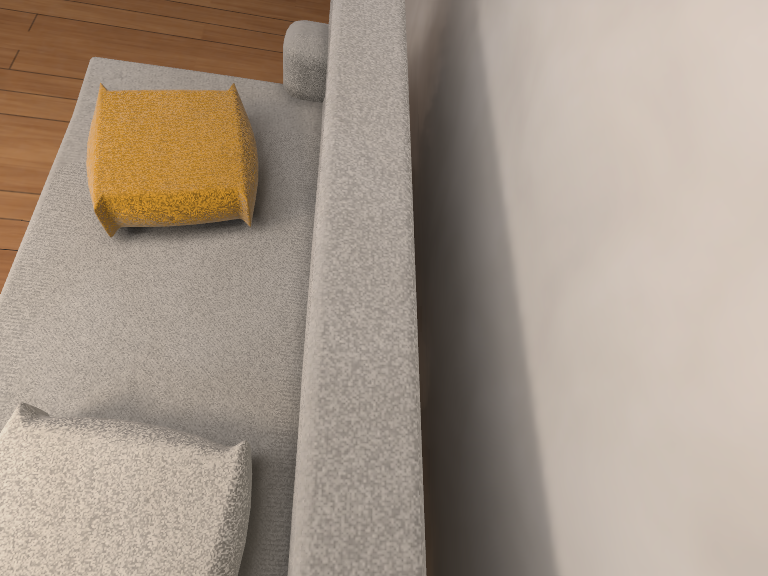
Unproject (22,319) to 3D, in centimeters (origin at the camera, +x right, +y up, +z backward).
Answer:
(-82.8, -7.2, -107.6)

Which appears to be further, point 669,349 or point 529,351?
point 529,351

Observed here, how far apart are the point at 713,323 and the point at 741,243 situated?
0.250ft

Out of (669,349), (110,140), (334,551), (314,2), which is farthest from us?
(314,2)

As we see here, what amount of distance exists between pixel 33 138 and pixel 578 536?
2397mm

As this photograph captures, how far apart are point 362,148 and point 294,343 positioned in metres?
0.566

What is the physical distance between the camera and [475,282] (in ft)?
3.475

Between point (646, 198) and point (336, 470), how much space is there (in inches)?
18.86

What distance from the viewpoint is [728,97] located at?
441 millimetres

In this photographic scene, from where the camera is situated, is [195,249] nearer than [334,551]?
No

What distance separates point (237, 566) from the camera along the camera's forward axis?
852 mm

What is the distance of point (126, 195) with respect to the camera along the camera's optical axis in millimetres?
1098

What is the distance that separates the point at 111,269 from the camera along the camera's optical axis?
1166 mm

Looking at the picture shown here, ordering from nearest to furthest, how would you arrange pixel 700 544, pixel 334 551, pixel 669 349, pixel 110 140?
pixel 700 544, pixel 669 349, pixel 334 551, pixel 110 140

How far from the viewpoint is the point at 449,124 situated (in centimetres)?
137.1

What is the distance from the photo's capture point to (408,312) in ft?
2.188

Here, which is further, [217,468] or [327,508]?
[217,468]

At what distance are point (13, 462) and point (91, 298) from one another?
16.49 inches

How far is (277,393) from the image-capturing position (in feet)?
3.635

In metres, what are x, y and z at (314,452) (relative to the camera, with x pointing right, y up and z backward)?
(-0.083, -0.197, -0.562)

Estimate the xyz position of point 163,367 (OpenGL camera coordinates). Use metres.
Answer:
(-0.510, -0.184, -1.087)

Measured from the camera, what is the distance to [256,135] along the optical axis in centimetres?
143.3

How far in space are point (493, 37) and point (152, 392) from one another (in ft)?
3.656
